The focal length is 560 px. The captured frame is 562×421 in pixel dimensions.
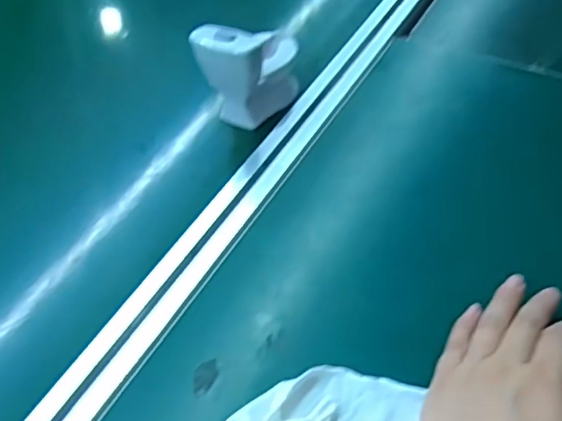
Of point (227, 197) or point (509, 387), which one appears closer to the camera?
point (509, 387)

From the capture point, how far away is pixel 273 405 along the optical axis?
1.156 ft

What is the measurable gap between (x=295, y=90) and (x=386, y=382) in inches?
12.79

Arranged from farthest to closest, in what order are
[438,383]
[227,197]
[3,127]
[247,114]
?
[3,127], [247,114], [227,197], [438,383]

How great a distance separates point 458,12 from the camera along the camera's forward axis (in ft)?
3.46

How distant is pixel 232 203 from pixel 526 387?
26.7cm

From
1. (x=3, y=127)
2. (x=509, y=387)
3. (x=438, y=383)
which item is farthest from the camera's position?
(x=3, y=127)

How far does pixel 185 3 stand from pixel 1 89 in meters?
0.61

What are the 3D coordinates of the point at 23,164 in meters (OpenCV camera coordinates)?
(-0.714, -0.129, 1.545)

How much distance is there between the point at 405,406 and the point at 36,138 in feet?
4.71

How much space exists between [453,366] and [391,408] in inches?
1.87

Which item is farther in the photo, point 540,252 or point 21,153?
point 21,153

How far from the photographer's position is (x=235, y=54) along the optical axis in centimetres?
48.1

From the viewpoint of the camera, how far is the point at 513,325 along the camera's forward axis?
0.34 m

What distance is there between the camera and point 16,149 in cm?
152.0

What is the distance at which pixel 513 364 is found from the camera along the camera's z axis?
31.6 centimetres

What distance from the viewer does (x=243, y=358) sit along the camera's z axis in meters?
0.93

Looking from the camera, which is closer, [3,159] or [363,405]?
[363,405]

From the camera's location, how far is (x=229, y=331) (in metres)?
0.89

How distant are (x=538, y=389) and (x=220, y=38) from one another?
0.37 metres

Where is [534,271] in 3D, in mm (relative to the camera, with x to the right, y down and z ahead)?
(435, 105, 956)

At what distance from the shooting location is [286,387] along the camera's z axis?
0.36 meters

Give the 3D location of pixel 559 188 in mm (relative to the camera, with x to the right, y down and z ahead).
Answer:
(455, -36, 911)
